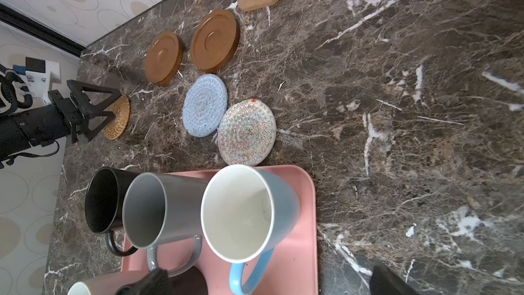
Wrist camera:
[INFO] lateral and vertical end effector move to the glossy brown disc located at (215, 40): 9.6 centimeters to the left, 9.4 centimeters up
[INFO] the black mug located at (102, 209) separation from fingertips: 34.8 centimeters
